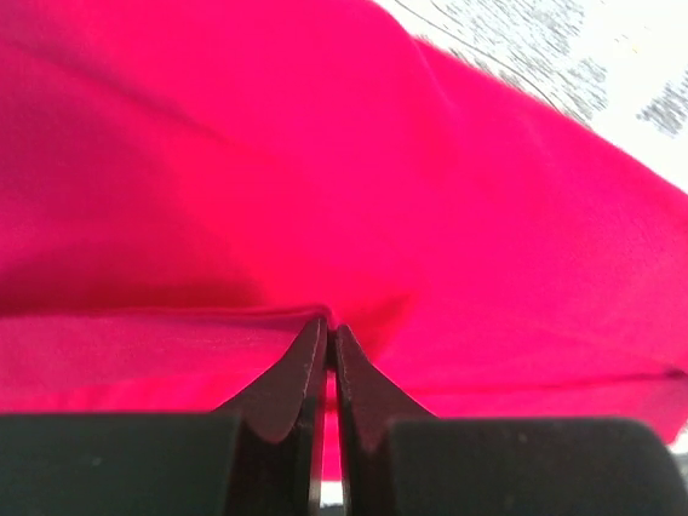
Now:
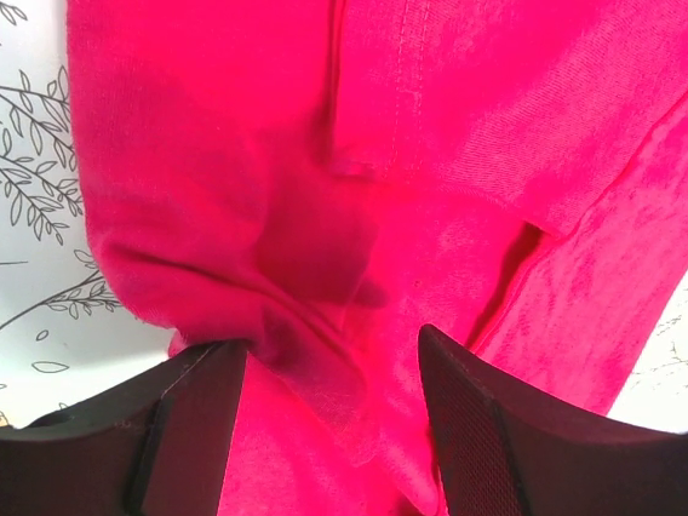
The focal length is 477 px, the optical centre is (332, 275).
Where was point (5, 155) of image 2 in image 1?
out of view
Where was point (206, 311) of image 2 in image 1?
moved
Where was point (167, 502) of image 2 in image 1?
on the gripper
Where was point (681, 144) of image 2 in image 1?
out of view
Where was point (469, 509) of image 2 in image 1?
on the gripper
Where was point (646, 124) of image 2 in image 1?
out of view
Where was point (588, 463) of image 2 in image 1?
on the gripper
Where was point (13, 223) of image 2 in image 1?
out of view
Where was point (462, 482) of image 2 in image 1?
on the gripper
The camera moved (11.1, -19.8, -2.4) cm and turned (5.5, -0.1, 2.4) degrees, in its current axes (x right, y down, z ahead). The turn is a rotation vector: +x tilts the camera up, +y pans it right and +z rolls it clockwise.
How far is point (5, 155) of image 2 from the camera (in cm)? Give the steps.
Match in image 1: out of view, so can't triangulate
Estimated depth ≈ 10.7 cm
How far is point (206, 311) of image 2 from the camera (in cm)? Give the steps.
Match in image 1: it moved, so can't triangulate
Estimated depth ≈ 12.8 cm
